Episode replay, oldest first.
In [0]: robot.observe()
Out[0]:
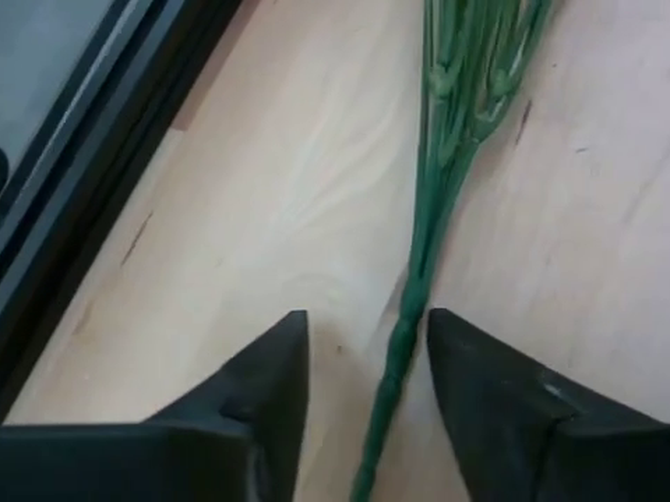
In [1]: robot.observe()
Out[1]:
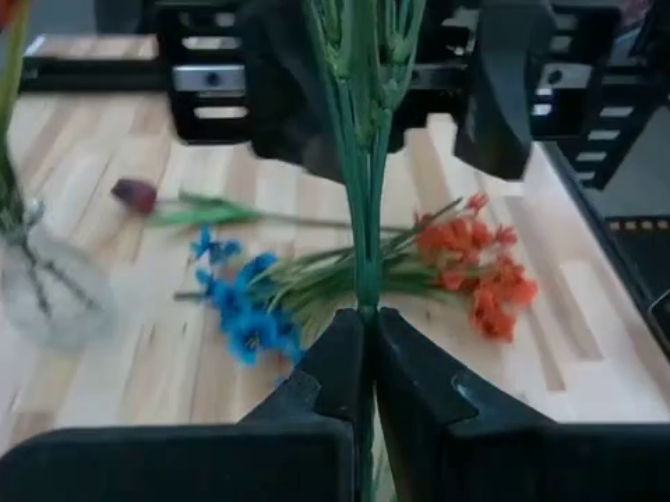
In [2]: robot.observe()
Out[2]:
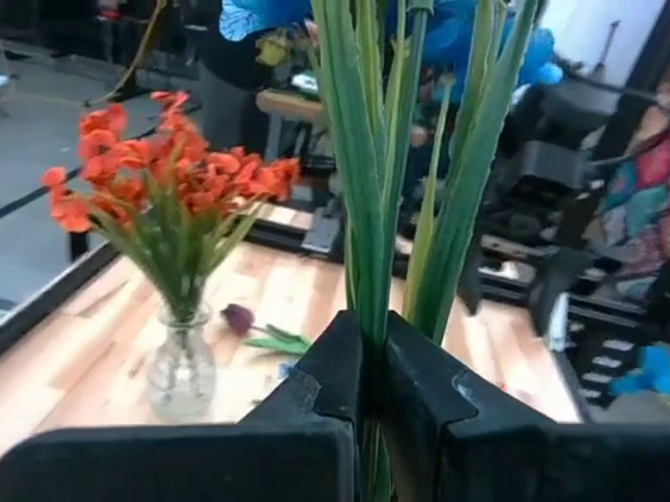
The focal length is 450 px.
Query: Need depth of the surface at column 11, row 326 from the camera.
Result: 536 mm
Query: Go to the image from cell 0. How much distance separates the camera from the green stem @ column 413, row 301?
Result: 114 mm
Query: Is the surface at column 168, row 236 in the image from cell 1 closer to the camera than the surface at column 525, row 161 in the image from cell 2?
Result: No
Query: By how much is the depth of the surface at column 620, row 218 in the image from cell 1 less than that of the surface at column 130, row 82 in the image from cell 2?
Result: 2736 mm
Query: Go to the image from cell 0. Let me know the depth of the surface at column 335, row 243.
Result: 125 mm
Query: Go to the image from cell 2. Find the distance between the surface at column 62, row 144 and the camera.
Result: 3251 mm
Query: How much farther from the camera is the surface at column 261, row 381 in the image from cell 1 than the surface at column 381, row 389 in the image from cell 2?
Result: 271 mm
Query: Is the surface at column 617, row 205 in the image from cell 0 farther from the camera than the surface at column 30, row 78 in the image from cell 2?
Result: No
